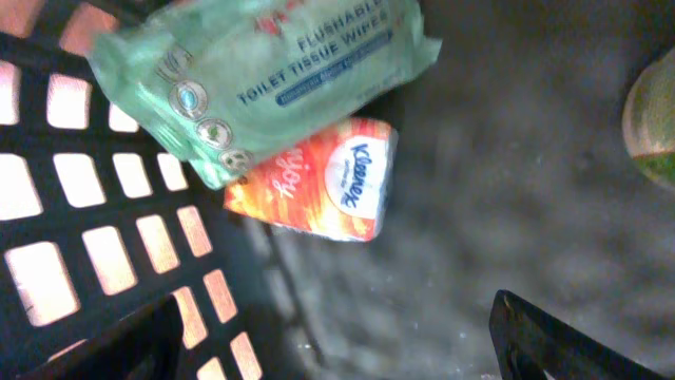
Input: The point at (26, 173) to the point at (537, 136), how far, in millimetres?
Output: 199
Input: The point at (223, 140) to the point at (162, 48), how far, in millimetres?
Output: 36
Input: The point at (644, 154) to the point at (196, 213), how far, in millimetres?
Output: 196
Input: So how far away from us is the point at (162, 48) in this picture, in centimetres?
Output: 11.2
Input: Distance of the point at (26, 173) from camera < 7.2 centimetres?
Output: No.
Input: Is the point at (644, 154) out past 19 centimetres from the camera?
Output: No.
